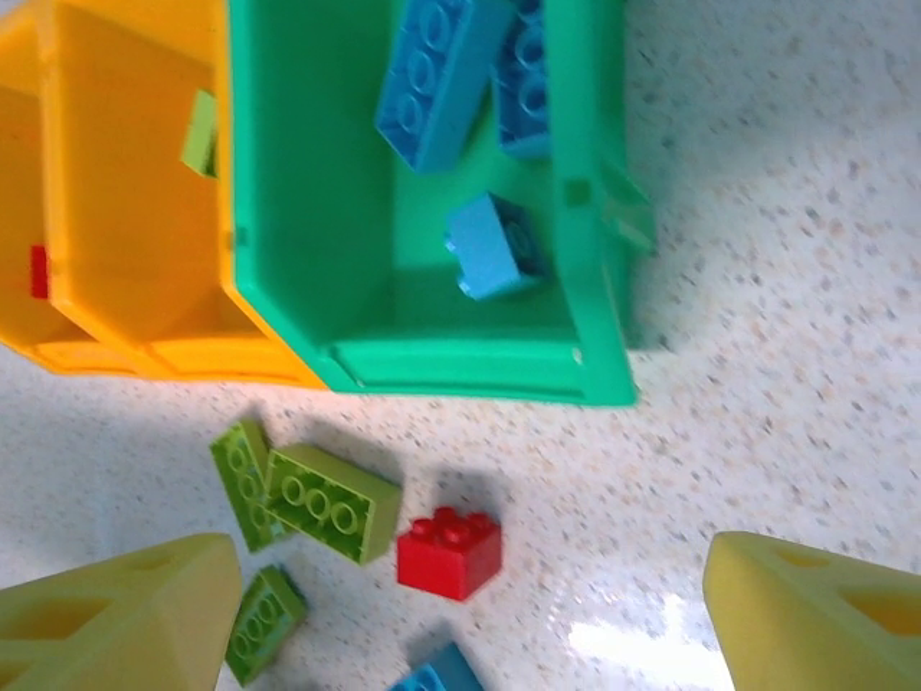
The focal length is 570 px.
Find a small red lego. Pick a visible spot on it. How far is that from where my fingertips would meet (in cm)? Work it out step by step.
Where the fingertips would meet: at (471, 560), depth ≈ 9.3 cm
Small red lego: at (449, 553), depth ≈ 20.7 cm
Ahead = object depth - fingertip depth = 20.7 - 9.3 = 11.4 cm
Right of the fingertips ≈ -0.6 cm
Down from the fingertips ≈ 4.0 cm
Distance = √(ahead² + right² + down²) = √(11.4² + (-0.6)² + 4.0²) = 12.1 cm
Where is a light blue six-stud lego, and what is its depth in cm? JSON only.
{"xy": [520, 72], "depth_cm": 19.7}
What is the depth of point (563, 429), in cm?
21.6
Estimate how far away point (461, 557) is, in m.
0.20
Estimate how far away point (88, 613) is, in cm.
6.9
